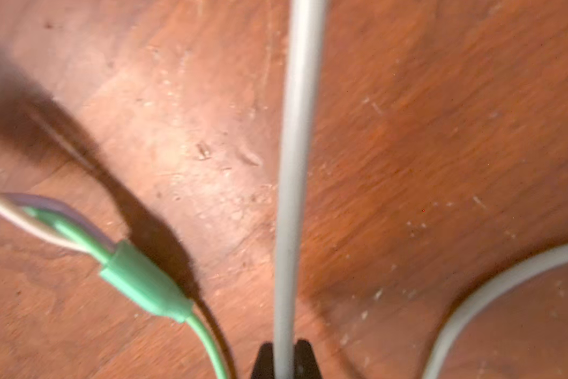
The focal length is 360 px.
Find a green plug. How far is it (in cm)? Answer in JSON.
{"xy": [131, 272], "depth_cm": 10.2}
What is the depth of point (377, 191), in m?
0.096
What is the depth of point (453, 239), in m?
0.096
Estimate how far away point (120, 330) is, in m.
0.128
